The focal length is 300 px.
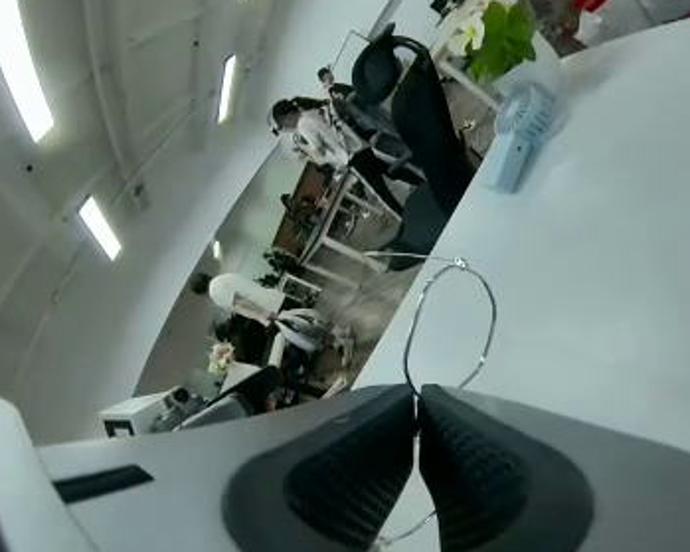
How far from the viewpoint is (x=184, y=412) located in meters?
0.312

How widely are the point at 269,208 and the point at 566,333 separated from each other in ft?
18.444

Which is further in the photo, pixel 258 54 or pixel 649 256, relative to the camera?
pixel 258 54

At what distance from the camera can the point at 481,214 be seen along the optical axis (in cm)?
33.4

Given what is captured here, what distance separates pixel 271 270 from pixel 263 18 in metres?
4.359

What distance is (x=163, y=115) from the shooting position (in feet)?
13.085

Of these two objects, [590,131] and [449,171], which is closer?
[590,131]

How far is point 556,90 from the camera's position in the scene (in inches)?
9.48

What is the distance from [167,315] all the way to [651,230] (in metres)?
5.632

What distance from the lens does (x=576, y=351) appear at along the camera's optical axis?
0.160 meters

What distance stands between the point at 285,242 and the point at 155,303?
7.910 feet

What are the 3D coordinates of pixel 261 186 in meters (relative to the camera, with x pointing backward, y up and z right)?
(-5.342, 1.563, -1.536)

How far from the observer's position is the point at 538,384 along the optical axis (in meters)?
0.180

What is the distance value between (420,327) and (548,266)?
7.73 inches

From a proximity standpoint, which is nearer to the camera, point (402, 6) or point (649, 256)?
point (649, 256)

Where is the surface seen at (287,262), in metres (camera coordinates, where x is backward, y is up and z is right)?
(-5.620, 0.245, -1.055)

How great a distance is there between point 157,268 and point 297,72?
4057 millimetres

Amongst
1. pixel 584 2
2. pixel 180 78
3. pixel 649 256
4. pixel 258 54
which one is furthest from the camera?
pixel 258 54

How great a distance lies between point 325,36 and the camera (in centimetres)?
403.9

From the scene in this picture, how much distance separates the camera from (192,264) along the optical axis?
4.964m

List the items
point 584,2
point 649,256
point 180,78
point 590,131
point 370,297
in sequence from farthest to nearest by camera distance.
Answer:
point 180,78 → point 370,297 → point 584,2 → point 590,131 → point 649,256

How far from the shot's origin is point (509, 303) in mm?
240

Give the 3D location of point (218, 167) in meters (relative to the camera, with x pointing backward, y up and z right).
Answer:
(-5.086, 1.836, -2.287)
